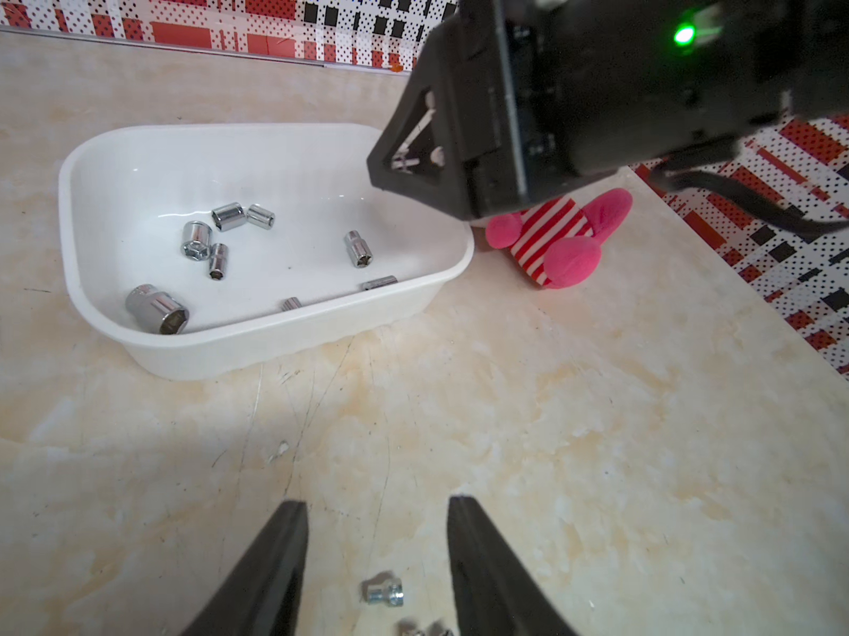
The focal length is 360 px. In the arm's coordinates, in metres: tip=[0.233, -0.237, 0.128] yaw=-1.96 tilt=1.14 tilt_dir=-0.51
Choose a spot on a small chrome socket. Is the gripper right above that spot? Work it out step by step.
Small chrome socket: pixel (384, 592)
Spot straight below the gripper: (315, 562)
Offset right in the picture: about 0.036 m
Offset up in the picture: about -0.011 m
Picture right, in the arm's axes = (cos(yaw), sin(yaw)) = (cos(-1.96), sin(-1.96)) = (-0.379, -0.925)
Picture up, in the arm's axes = (-sin(yaw), cos(yaw)) = (0.925, -0.379)
Move = offset right * picture right + offset up * picture up = 0.036 * (-0.379, -0.925) + (-0.011) * (0.925, -0.379) = (-0.024, -0.029) m
Target = tip + move = (0.233, -0.237) + (-0.024, -0.029) = (0.209, -0.266) m
Length of the move = sqrt((-0.024)^2 + (-0.029)^2) = 0.038 m
Lined up (within 0.02 m)? 0.038 >= 0.02, so no
